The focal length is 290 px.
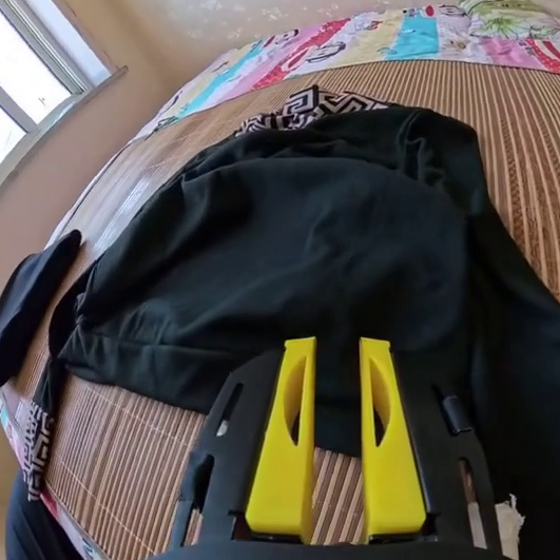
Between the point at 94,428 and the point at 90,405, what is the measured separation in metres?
0.04

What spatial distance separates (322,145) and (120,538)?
1.555 feet

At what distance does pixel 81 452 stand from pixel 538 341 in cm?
46.6

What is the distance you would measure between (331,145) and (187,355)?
28.1 cm

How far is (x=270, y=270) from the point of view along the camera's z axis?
256 mm

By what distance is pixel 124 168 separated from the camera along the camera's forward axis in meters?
0.86

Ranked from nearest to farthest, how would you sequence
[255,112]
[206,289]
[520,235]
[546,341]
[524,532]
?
[524,532]
[546,341]
[520,235]
[206,289]
[255,112]

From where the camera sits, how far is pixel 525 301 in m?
0.16

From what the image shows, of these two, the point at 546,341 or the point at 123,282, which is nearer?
the point at 546,341

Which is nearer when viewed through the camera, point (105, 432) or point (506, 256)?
point (506, 256)

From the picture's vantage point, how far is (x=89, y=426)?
292 mm

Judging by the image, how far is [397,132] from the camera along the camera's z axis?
0.32m

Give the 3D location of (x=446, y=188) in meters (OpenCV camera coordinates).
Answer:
(0.147, -0.092, 0.242)

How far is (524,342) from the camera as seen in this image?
0.15 meters

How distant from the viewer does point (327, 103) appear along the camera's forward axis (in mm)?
391

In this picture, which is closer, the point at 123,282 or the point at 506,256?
the point at 506,256

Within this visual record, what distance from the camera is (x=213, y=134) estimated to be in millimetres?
626

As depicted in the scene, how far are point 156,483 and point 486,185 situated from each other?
0.41 meters

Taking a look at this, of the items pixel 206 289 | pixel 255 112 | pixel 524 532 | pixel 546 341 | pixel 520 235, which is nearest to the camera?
pixel 524 532

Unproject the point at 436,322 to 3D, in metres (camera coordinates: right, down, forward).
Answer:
(0.100, 0.024, 0.172)

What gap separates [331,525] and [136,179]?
0.80 metres

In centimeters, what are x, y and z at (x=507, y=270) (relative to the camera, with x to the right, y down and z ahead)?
(16.5, -1.6, 17.8)

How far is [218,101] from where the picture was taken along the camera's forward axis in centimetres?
81.6
